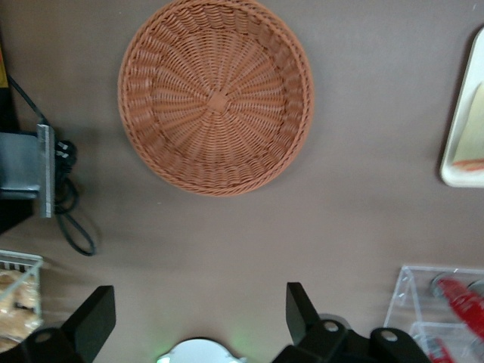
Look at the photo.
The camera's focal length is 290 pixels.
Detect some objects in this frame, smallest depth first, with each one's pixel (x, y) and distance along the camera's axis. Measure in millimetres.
1. white tray: [473, 76]; 472 mm
2. round wicker basket: [216, 97]; 473 mm
3. red can: [468, 305]; 522 mm
4. packaged bread: [27, 296]; 582 mm
5. white plastic basket: [29, 265]; 584 mm
6. packaged bread: [19, 323]; 596 mm
7. clear plastic bin: [414, 308]; 628 mm

